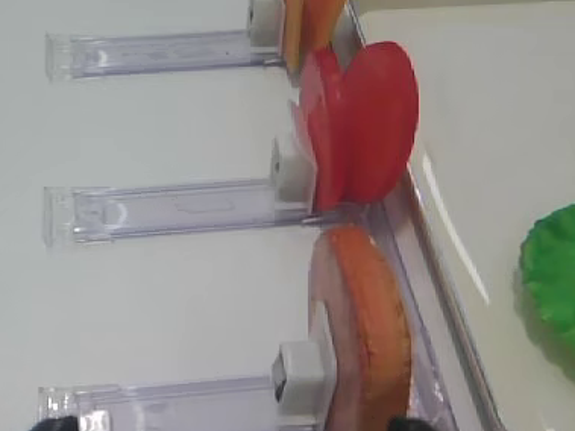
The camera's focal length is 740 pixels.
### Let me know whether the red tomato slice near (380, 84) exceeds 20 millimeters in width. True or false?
True

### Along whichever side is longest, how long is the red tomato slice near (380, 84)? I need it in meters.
0.078 meters

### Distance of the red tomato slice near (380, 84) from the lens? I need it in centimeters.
36.5 centimeters

